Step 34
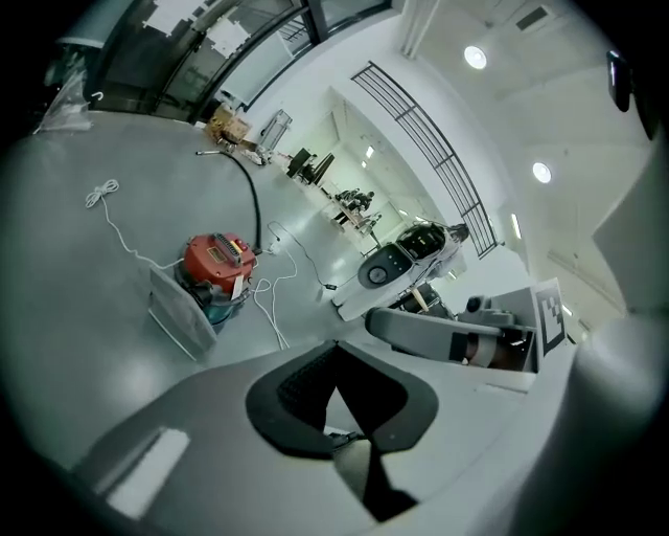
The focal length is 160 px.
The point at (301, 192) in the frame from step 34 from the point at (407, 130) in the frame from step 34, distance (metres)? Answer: 3.11 m
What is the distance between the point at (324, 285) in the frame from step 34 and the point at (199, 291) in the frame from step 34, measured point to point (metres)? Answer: 1.37 m
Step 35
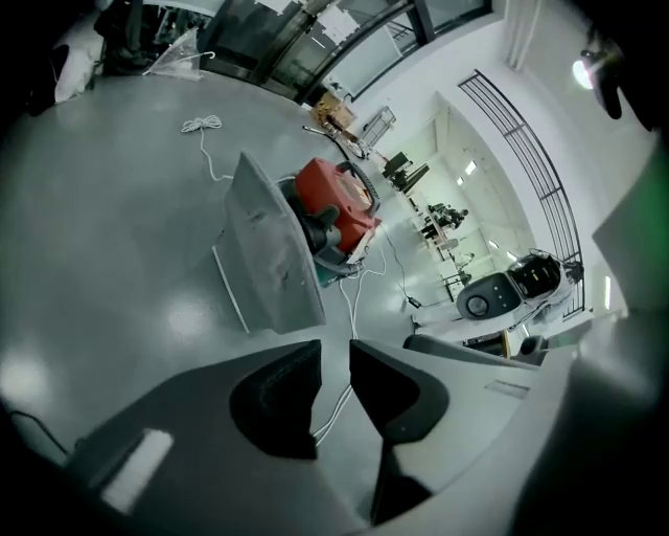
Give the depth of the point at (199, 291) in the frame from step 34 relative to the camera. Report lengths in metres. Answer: 0.37 m
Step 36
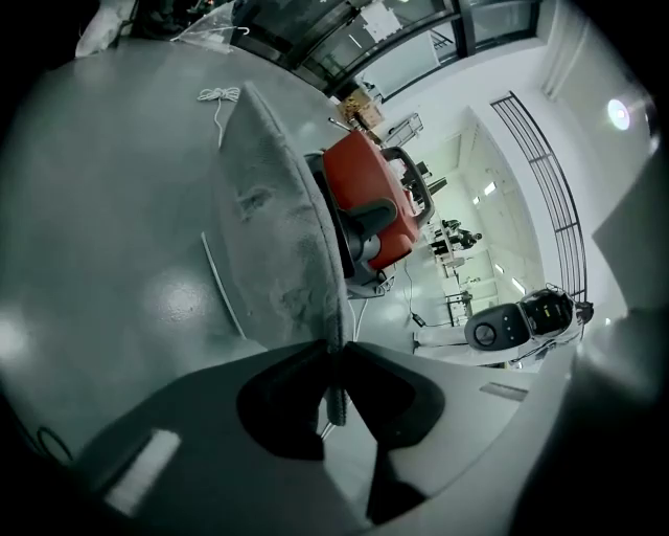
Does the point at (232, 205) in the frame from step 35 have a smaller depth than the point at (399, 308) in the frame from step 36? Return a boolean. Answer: True
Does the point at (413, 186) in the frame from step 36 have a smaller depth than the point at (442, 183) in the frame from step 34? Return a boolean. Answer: False
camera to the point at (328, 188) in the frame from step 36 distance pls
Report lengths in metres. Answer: 0.17 m
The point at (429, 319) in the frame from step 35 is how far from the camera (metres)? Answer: 1.16 m
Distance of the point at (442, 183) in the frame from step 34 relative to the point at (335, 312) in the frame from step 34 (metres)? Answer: 4.25 m
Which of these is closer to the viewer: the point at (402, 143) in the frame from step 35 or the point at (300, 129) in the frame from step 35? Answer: The point at (300, 129) in the frame from step 35
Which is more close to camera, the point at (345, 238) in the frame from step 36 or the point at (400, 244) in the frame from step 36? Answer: The point at (345, 238) in the frame from step 36
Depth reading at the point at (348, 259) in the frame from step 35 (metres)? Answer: 0.32 m
